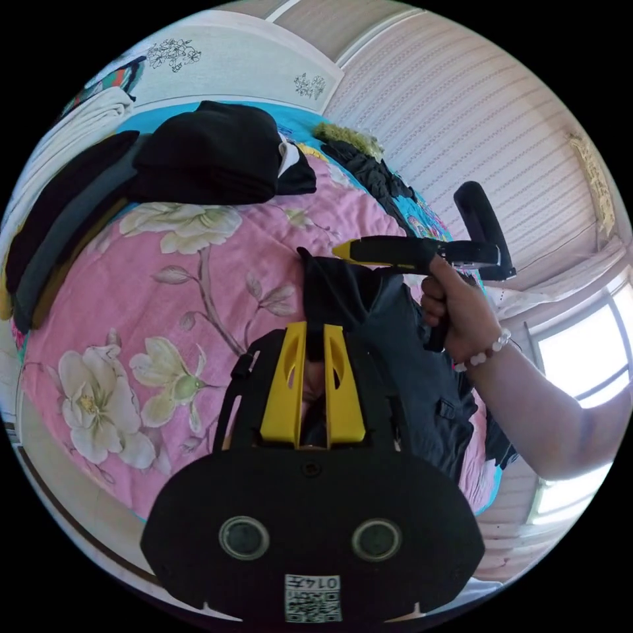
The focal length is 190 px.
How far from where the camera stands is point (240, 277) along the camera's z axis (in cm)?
27.5

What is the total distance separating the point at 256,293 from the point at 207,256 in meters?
0.102

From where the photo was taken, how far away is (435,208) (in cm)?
176.5

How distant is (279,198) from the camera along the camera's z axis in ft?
1.308

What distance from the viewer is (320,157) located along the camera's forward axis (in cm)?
66.7

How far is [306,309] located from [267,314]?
0.072 metres

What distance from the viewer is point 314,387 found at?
10.89 inches

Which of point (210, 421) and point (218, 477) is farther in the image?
point (210, 421)

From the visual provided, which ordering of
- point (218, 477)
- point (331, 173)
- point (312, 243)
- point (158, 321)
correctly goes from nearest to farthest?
point (218, 477) → point (158, 321) → point (312, 243) → point (331, 173)

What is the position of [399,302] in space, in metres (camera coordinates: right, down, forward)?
(0.222, -0.057, 0.483)

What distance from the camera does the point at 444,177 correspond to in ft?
4.690

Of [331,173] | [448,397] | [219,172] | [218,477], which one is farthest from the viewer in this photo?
[331,173]

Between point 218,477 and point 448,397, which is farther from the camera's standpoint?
point 448,397

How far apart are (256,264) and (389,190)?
1.138 metres

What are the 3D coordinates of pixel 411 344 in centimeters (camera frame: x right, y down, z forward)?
(24.9, 5.8, 46.4)

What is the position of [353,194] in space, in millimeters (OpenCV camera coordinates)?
(134, -506, 621)

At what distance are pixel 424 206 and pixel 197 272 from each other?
2.139 metres

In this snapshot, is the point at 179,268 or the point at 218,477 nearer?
the point at 218,477

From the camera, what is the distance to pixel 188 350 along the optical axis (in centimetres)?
19.8

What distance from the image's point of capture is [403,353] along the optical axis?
0.430 meters

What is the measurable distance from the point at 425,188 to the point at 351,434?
8.489 feet

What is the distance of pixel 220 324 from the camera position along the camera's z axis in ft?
0.763

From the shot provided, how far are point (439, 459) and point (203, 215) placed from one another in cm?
83.0
